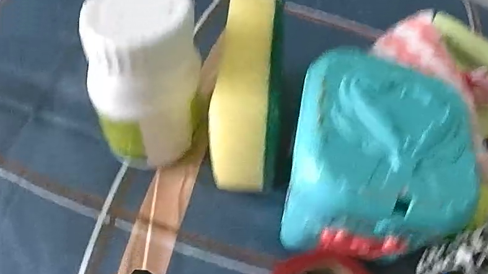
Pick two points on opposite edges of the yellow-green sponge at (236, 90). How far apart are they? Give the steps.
Actual size ≈ 3.0 cm
Endpoints: (212, 89), (280, 92)
Apparent size = √((280 − 212)² + (92 − 89)²) = 68 px
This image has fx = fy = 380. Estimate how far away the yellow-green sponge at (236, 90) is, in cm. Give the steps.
Depth = focal length × actual size / apparent size = 380 × 3.0 / 68 = 16.8 cm
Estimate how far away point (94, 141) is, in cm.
21.4
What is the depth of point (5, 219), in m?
0.176
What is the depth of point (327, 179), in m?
0.136
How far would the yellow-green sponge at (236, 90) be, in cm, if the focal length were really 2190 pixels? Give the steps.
Depth = focal length × actual size / apparent size = 2190 × 3.0 / 68 = 96.6 cm
